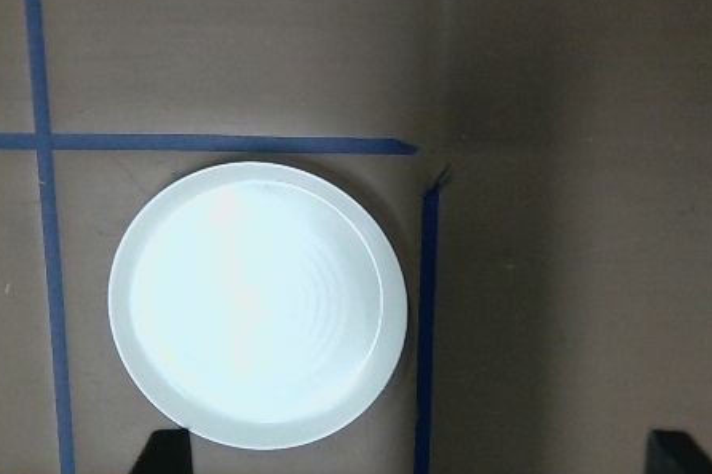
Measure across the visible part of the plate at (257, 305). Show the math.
Real size ≈ 18.7 cm
Edges: (122, 238), (392, 373)
Apparent size = √((392 - 122)² + (373 - 238)²) = 302 px
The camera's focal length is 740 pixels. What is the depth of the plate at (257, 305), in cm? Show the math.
Depth = focal length · real size / apparent size = 740 · 18.7 / 302 = 45.8 cm
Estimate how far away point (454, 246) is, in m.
0.458
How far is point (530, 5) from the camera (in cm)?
42.8
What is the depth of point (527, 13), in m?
0.429
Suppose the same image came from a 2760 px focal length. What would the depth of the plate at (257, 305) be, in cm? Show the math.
Depth = focal length · real size / apparent size = 2760 · 18.7 / 302 = 170.9 cm
